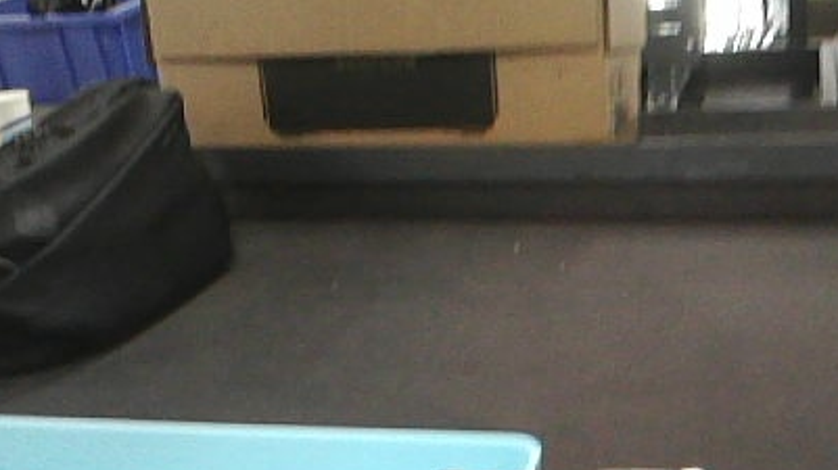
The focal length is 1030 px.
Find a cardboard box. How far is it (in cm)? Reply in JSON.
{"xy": [387, 28], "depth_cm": 98.3}
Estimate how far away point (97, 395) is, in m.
0.743
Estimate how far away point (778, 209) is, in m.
0.934
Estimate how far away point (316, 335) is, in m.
0.803
